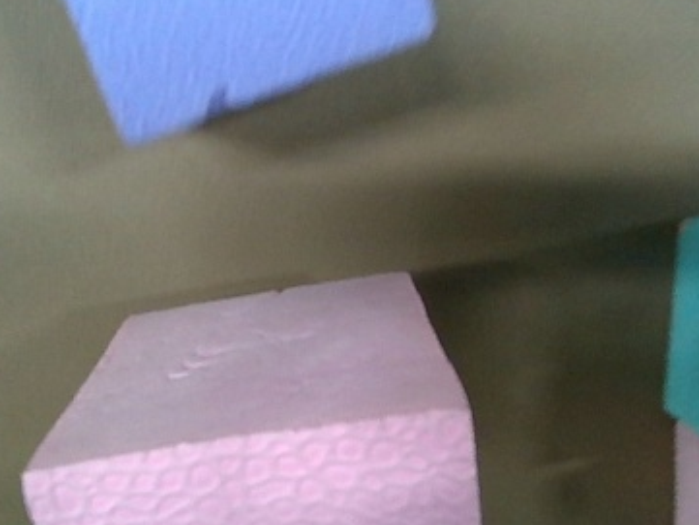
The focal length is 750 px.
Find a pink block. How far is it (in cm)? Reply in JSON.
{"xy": [260, 458], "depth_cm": 9.5}
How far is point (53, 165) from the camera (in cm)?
18.4
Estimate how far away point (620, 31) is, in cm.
19.9
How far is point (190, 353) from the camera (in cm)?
12.6
